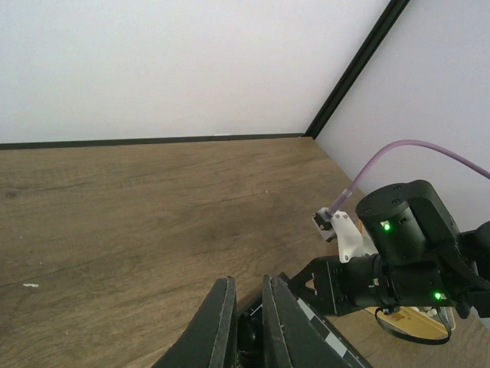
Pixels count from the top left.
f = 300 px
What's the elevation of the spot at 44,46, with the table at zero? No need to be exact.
153 mm
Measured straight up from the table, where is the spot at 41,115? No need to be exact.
36 mm
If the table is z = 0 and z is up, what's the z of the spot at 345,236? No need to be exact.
165 mm
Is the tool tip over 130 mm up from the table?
Yes
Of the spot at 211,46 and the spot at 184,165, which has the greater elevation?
The spot at 211,46
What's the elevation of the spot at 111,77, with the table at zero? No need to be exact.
115 mm
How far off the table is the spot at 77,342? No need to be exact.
0 mm
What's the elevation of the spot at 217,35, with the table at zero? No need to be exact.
217 mm
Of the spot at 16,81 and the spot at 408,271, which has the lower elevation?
The spot at 16,81
